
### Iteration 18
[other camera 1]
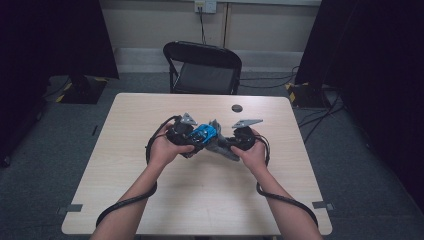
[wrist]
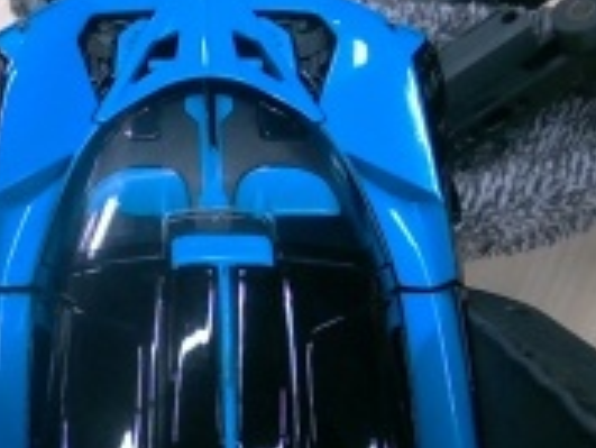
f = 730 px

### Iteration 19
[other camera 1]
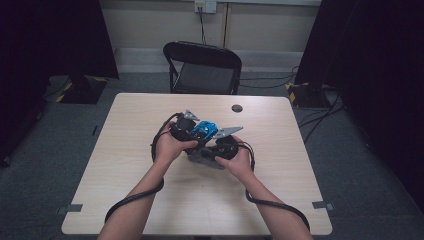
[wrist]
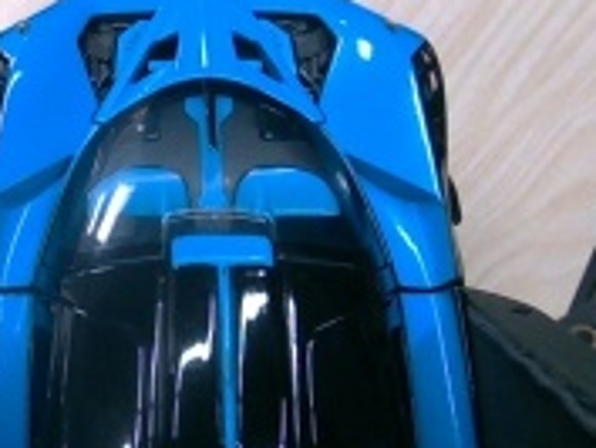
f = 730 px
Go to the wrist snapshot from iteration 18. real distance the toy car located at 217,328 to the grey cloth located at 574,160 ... 10.4 cm.
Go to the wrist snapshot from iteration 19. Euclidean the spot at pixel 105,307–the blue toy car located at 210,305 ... 1.2 cm.
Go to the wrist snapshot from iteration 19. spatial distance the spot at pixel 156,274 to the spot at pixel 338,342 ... 2.2 cm.
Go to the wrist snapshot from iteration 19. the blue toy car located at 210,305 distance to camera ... 8.0 cm.
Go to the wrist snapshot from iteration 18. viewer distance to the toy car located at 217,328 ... 7.9 cm.
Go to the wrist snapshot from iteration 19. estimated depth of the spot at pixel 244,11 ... 10.2 cm.
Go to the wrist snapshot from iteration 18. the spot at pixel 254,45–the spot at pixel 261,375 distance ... 4.5 cm.
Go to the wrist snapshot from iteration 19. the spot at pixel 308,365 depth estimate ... 8.2 cm.
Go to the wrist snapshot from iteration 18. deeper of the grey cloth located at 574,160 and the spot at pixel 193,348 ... The grey cloth located at 574,160.
